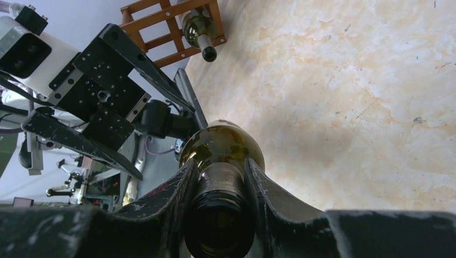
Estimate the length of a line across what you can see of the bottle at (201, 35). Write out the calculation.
Physical span: about 6.9 cm
Edges: (187, 41), (215, 30)
Span in the image = sqrt((215 - 187)^2 + (41 - 30)^2) = 30 px
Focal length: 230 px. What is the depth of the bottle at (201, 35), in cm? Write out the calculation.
Distance from the camera = focal length * physical span / span in the image = 230 * 6.9 / 30 = 52.9 cm
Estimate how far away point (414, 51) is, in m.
0.237
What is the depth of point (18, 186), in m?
3.096
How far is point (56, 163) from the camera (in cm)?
348.2
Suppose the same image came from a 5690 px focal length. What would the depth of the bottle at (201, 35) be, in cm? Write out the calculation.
Distance from the camera = focal length * physical span / span in the image = 5690 * 6.9 / 30 = 1308.7 cm
